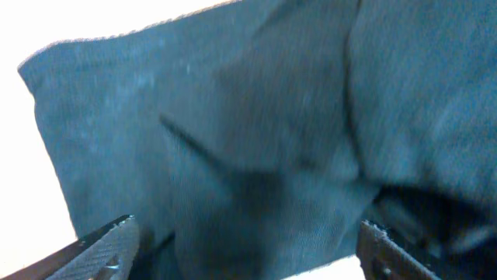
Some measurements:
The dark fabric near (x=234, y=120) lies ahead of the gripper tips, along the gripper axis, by 2.8 inches.
